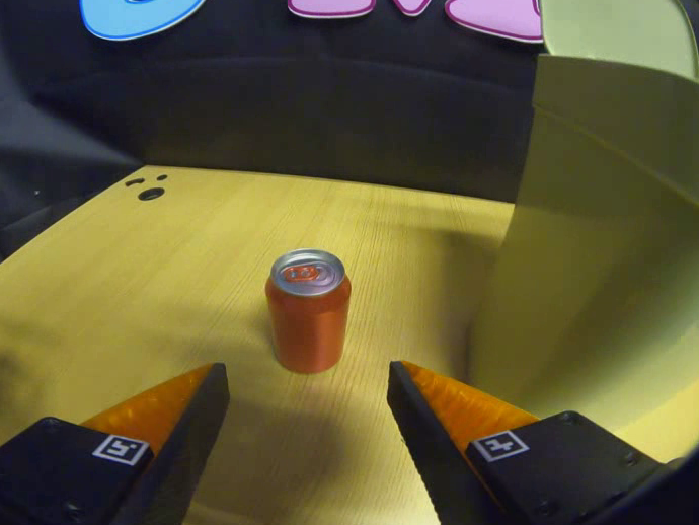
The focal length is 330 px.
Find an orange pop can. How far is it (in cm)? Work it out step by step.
Location: (310, 287)
Opposite edges: (269, 311), (346, 311)
Size in pixels = 346 - 269 = 77 px
Real size ~ 5.5 cm
Distance from the camera = focal length * real size / size in pixels = 330 * 5.5 / 77 = 23.6 cm
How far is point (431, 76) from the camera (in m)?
0.382
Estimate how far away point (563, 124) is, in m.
0.128
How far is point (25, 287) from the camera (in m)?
0.357
